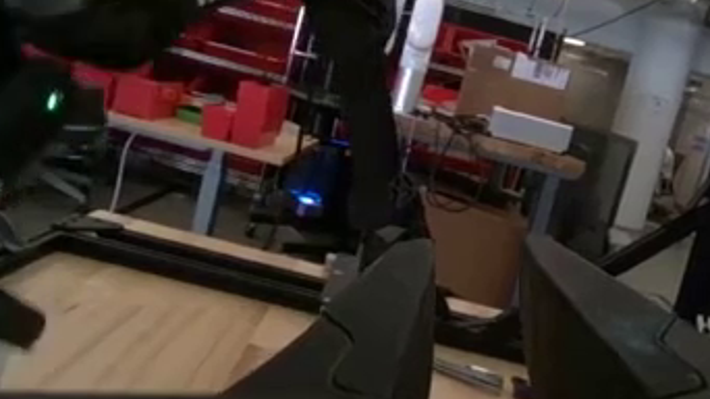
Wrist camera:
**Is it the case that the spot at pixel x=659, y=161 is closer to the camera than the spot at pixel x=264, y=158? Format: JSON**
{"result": false}

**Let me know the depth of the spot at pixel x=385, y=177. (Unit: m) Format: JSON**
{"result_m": 0.72}

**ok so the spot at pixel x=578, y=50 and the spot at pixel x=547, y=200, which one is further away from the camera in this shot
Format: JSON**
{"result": "spot at pixel x=578, y=50"}

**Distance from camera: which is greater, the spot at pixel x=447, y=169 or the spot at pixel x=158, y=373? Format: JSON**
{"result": "spot at pixel x=447, y=169"}

